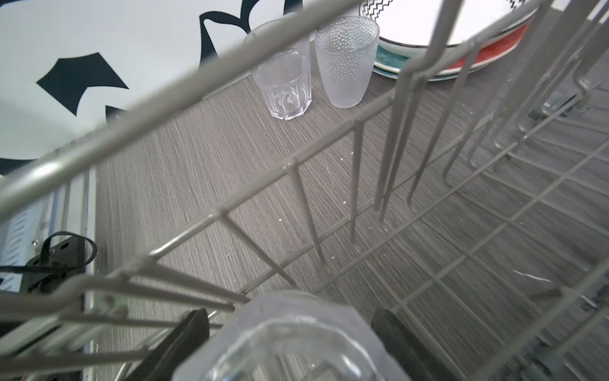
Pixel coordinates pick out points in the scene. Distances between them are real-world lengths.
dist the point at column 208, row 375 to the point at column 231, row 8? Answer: 474 millimetres.
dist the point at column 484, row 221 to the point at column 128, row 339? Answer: 352 millimetres.
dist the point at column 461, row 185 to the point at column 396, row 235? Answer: 80 millimetres.
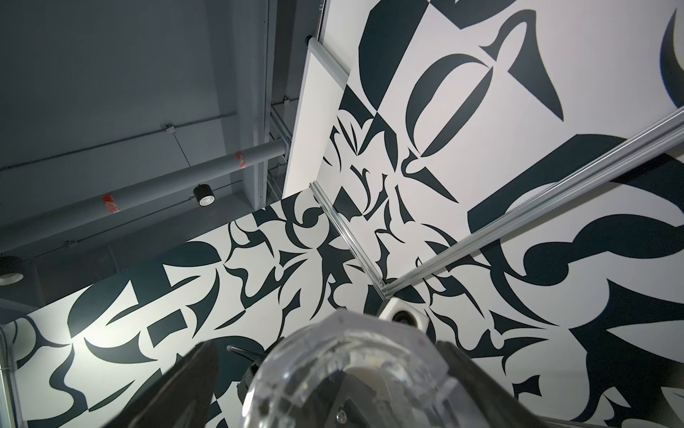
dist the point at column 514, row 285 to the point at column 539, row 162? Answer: 268 millimetres.
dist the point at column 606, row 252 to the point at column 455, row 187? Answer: 261 millimetres.
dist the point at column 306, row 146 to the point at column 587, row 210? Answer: 942 millimetres.
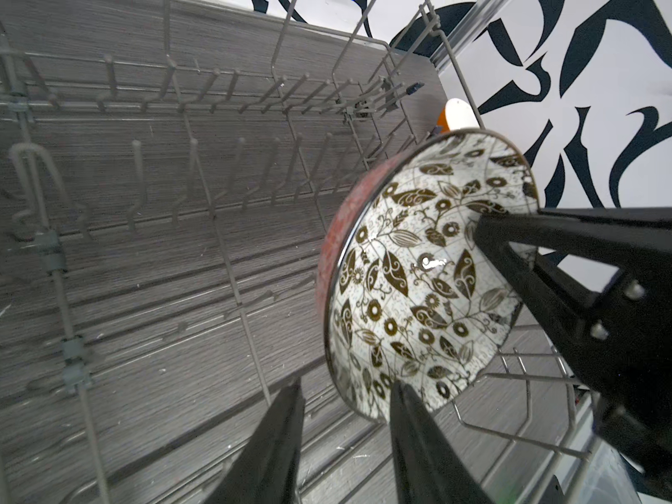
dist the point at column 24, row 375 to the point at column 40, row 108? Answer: 204 millimetres.
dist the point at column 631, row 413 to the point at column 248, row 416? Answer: 258 millimetres.
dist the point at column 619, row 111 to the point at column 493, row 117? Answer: 199 millimetres.
